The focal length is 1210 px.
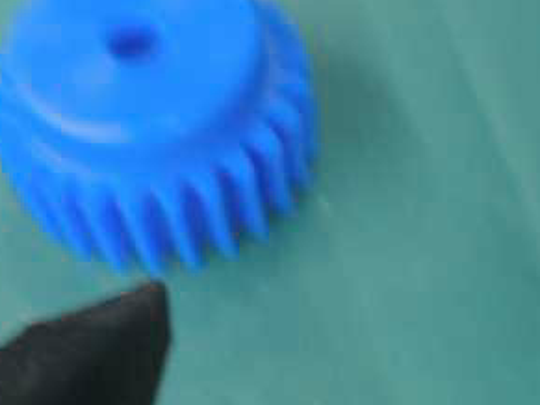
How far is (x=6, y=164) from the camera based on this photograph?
0.30 metres

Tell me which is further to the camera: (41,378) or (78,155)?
(78,155)

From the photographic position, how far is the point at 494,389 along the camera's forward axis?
274mm

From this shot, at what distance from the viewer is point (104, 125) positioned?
0.28 meters

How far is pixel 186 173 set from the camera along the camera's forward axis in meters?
0.28

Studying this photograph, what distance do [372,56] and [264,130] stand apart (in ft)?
0.20

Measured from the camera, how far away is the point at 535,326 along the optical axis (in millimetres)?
282

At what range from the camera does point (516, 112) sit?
0.32m

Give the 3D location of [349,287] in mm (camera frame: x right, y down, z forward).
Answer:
(19, 21, 294)

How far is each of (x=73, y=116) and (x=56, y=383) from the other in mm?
172

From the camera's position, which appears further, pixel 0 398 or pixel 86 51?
pixel 86 51

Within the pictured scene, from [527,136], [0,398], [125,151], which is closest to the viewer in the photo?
[0,398]

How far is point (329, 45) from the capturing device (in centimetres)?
34.0

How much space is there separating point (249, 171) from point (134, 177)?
27 millimetres

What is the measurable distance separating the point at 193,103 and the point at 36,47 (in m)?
0.04

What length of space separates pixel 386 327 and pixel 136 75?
8.3 cm

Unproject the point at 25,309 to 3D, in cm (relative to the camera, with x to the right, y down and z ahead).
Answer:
(-6.0, 2.6, 30.2)

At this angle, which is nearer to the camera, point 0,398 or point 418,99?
point 0,398

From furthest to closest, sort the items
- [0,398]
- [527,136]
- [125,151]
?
1. [527,136]
2. [125,151]
3. [0,398]

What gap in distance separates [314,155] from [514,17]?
0.238 ft

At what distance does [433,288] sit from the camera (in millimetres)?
291

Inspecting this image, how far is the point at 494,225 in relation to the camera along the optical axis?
30.0cm

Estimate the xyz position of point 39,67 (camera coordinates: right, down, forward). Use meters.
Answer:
(-0.053, -0.031, 0.289)
